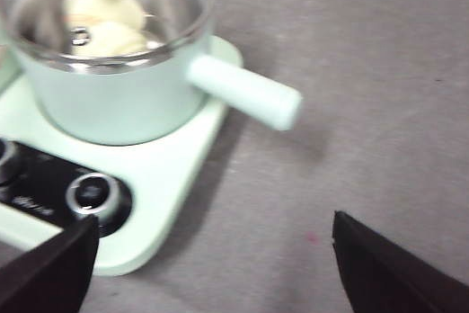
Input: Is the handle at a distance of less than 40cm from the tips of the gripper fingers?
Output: yes
